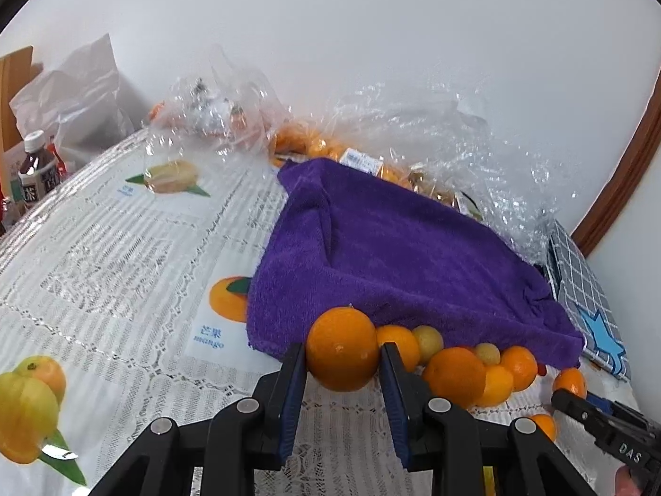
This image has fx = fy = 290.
Query: Which direction word would mislead someone about where the small orange seen at (x=455, y=374) is relative to the orange-yellow fruit seen at (x=342, y=341), right or left?
Result: Left.
Query: In a horizontally flipped copy of this photo, which side would the orange-yellow fruit seen at (x=342, y=341) be on compared with the small orange seen at (x=455, y=374), right or left?
Result: Right.
